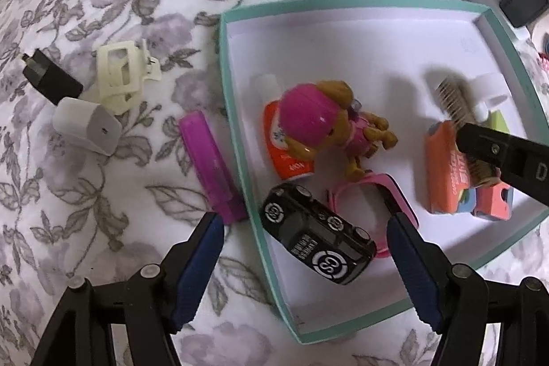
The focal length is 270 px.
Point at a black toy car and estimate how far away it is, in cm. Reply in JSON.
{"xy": [318, 247], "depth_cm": 13.8}
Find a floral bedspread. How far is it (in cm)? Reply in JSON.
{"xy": [82, 218], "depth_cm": 15.5}
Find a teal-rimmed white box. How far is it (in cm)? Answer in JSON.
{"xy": [234, 125], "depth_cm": 16.1}
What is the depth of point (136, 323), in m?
0.048
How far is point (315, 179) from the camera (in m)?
0.183
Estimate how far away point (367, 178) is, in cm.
16.9
